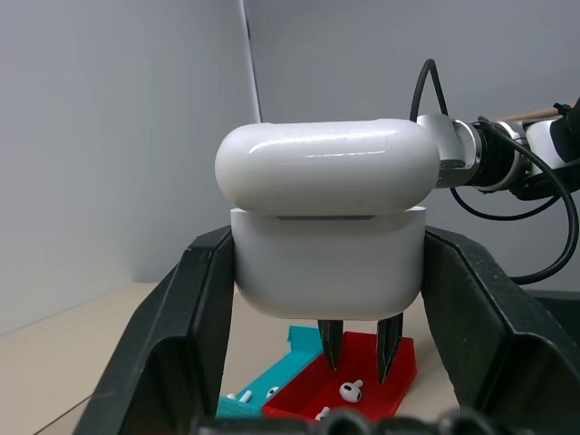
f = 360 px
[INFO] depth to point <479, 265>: 0.071 m
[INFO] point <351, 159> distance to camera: 0.073 m
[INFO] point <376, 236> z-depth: 0.087 m
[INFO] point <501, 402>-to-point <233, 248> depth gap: 0.030 m
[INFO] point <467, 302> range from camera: 0.069 m
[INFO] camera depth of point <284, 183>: 0.076 m
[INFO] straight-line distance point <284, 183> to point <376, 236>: 0.027 m
